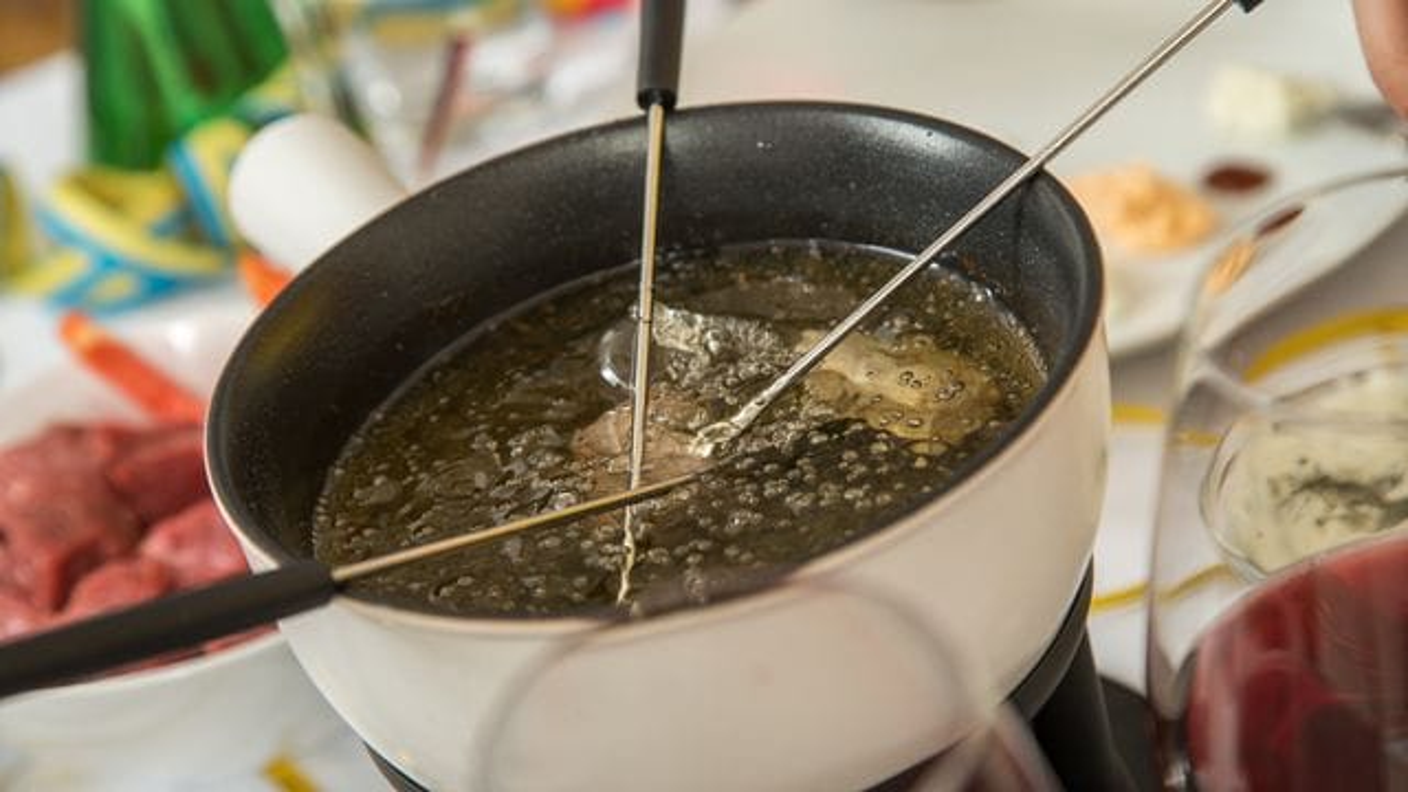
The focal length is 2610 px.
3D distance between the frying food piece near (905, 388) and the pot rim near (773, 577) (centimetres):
10
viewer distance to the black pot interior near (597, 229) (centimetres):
58
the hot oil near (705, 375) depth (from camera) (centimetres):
55
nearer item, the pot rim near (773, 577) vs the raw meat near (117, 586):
pot rim
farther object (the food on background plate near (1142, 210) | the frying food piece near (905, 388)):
food on background plate
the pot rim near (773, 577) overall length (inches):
6
